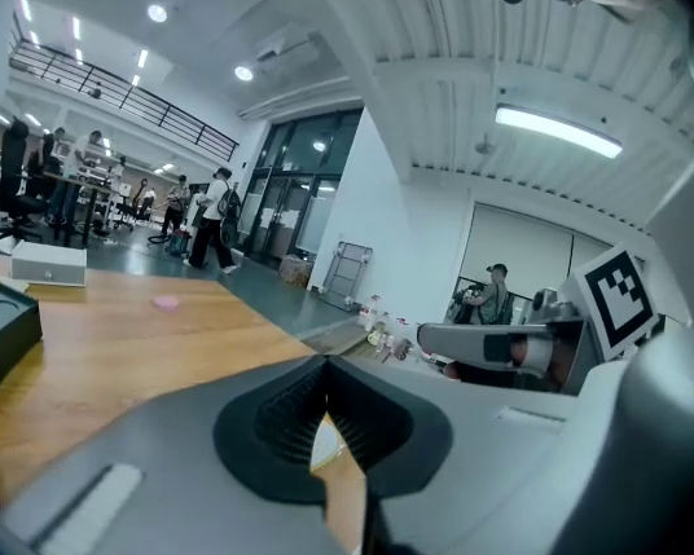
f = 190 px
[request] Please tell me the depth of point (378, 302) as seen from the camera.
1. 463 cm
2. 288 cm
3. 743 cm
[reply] 2.
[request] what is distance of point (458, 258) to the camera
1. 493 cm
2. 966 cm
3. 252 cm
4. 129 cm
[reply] 3.
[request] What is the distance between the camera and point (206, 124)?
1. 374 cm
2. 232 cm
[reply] 1.
